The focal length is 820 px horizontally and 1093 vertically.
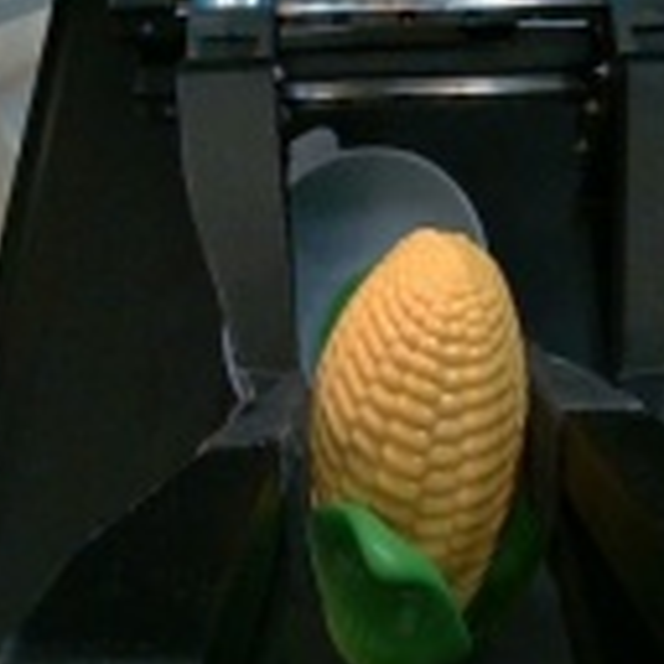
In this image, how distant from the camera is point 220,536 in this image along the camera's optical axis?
93 mm

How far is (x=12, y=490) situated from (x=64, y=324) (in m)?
0.076

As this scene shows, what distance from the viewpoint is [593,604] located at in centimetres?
11.4

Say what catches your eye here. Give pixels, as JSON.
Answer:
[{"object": "cob", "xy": [417, 417]}]

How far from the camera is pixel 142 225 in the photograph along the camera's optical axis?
1.585ft

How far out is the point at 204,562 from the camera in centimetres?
8.8

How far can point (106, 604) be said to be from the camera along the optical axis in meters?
0.083

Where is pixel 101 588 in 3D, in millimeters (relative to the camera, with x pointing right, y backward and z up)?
(-24, -85, -20)

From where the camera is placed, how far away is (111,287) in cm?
47.0

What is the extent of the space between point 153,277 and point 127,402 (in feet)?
0.194

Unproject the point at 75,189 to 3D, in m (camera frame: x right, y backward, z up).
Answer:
(-0.158, -0.511, 0.066)

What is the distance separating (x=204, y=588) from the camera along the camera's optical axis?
0.084m

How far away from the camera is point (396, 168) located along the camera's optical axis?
380mm

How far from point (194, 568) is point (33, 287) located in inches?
16.92
